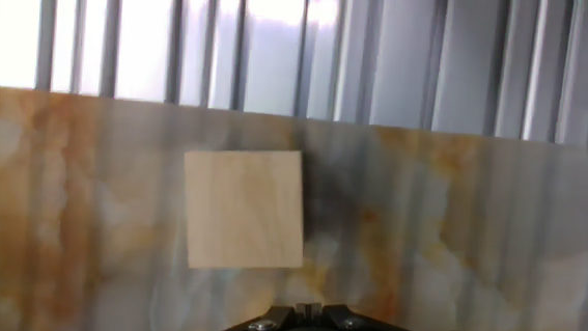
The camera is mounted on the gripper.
width of the cube in scene: 6 cm.
